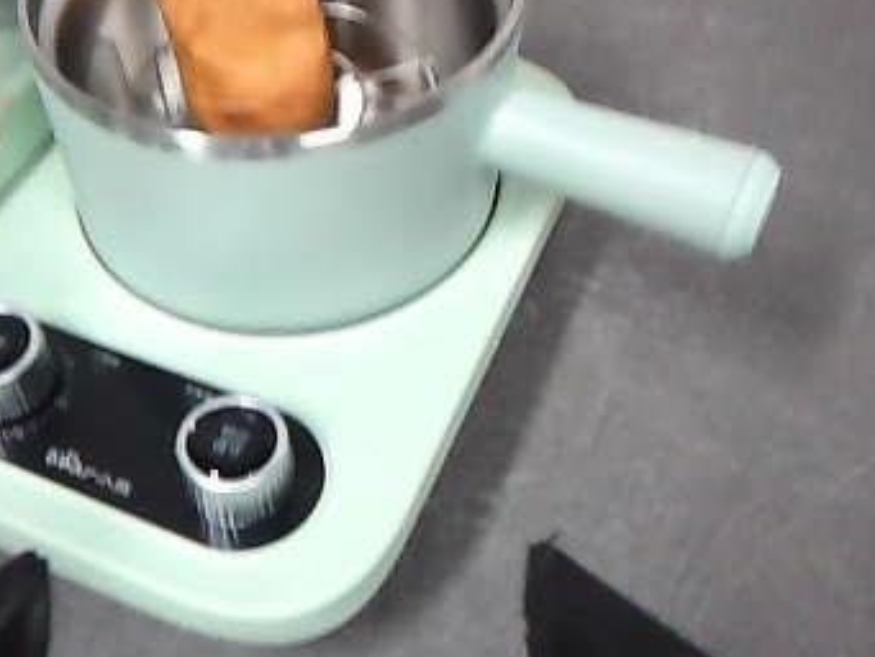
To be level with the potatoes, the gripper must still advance 25.7 centimetres.
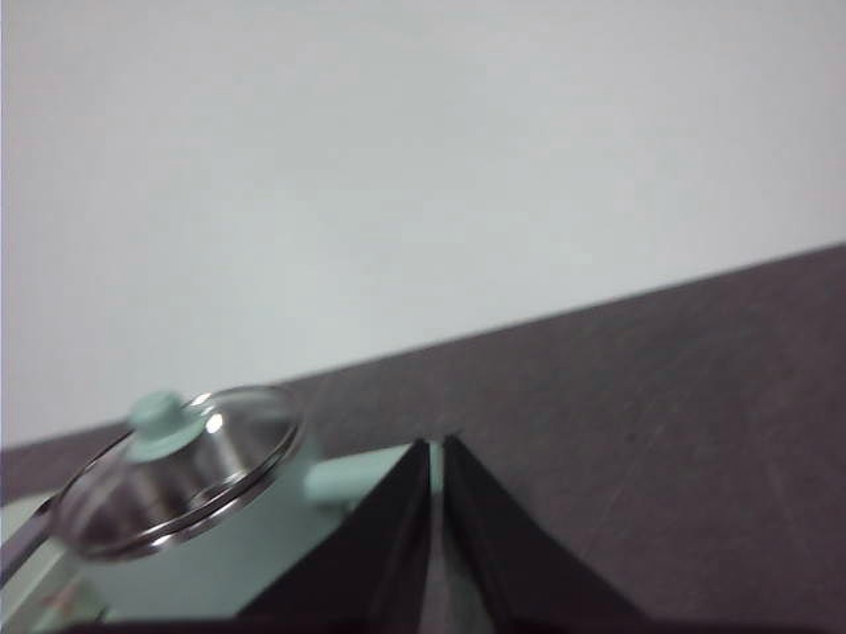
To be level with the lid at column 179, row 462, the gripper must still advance 18.5 centimetres.
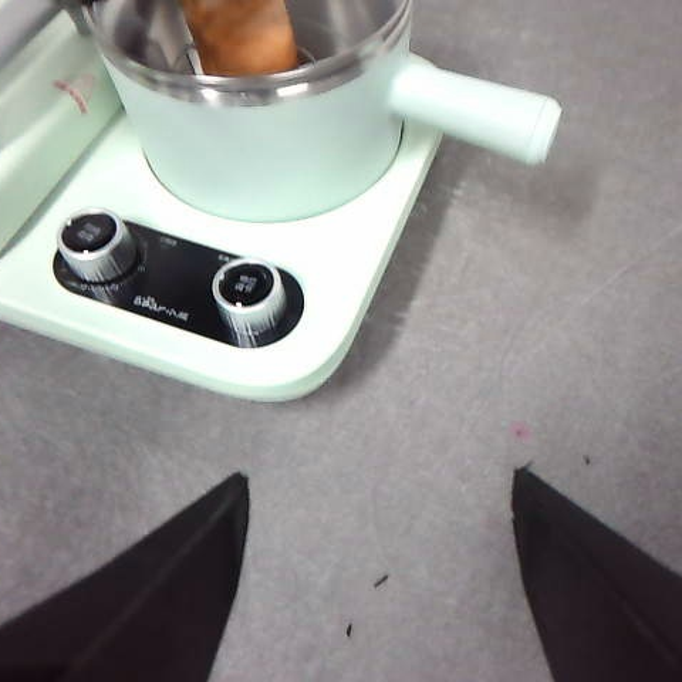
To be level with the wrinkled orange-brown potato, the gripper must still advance 23.7 centimetres.
